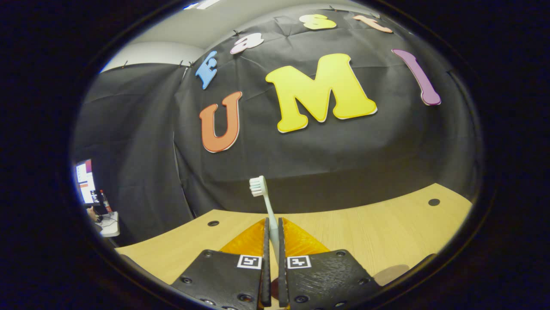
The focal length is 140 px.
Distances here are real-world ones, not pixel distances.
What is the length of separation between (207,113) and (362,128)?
809 millimetres

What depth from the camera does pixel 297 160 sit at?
49.9 cm

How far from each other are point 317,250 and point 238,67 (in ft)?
2.930

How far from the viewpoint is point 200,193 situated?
2.569 ft

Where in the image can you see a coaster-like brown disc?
(391, 273)

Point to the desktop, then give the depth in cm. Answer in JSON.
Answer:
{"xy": [378, 227], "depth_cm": 24.6}

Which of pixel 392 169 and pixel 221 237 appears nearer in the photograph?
pixel 392 169

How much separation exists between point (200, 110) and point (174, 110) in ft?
1.189

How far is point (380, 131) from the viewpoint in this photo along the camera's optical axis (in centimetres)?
35.0

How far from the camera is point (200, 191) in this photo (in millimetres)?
781

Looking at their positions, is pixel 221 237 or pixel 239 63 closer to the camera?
pixel 221 237

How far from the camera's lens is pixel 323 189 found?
46.4 centimetres

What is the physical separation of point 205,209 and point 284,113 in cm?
81.3

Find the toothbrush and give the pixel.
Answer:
(262, 186)

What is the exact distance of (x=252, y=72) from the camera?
57.2 centimetres

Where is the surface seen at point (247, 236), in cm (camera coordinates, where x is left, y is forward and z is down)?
(2.5, 9.8, 7.5)

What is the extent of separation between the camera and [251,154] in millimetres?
590

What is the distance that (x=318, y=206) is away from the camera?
48.1 centimetres

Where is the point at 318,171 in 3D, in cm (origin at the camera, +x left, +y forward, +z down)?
(-14.4, 46.6, 5.0)

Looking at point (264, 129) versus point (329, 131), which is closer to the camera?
point (329, 131)
